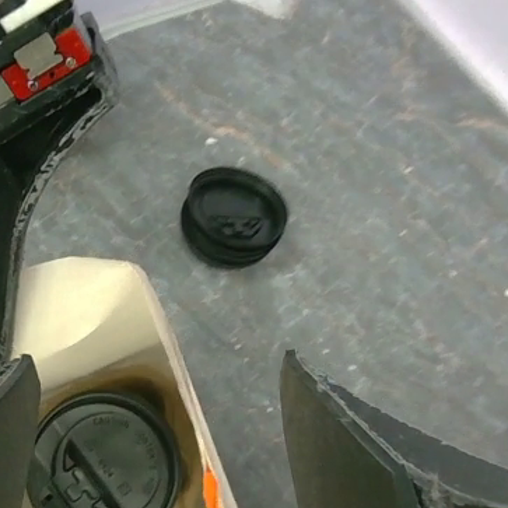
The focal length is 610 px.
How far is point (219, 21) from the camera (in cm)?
71.2
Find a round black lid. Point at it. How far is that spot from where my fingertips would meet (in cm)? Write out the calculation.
Where the fingertips would meet: pixel (158, 369), depth ≈ 15.0 cm
Round black lid: pixel (235, 207), depth ≈ 55.1 cm
Forward = object depth − fingertip depth = 55.1 − 15.0 = 40.1 cm
Right of the fingertips ≈ 6.6 cm
Down from the fingertips ≈ -10.2 cm
Straight-line distance = √(forward² + right² + down²) = √(40.1² + 6.6² + (-10.2)²) = 41.9 cm
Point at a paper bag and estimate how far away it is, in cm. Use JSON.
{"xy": [83, 302], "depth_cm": 20.7}
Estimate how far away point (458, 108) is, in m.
0.666
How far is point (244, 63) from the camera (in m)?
0.683
